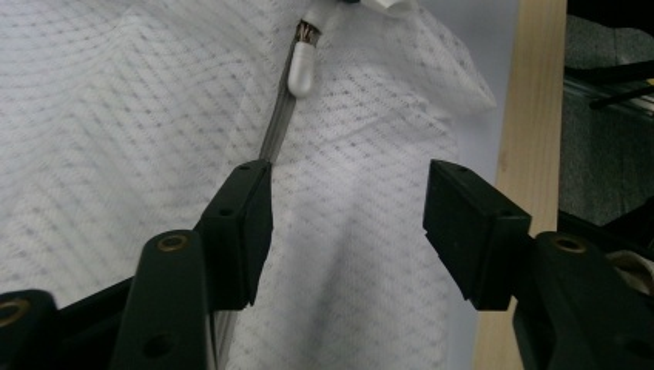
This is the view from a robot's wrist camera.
Query: Is it the case that the point at column 617, row 102 lies farther from the camera than the spot at column 278, row 127? Yes or no?
Result: yes
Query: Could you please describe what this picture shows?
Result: Two black gripper jaws are open above a white textured fabric with a long grey strip and a small white rounded piece on it, beside a light wooden edge.
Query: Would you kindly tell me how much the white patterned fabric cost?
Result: Sorry, the photo can't show that.
Query: How far does the point at column 122, row 85 lie from the point of view of this shot? Tell me briefly.
Result: It's roughly 14.4 centimetres from the lens.
Query: Of the two, the point at column 554, row 59 and the point at column 230, row 347, which is closest to the camera? Tell me briefly.
Result: The point at column 230, row 347 is nearer.
Query: Please tell me the depth of the point at column 500, row 341 as seen from the camera. Tell me briefly.
Result: 14.7 centimetres.
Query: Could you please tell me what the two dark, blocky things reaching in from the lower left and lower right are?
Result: They appear to be the two jaws of a gripper.
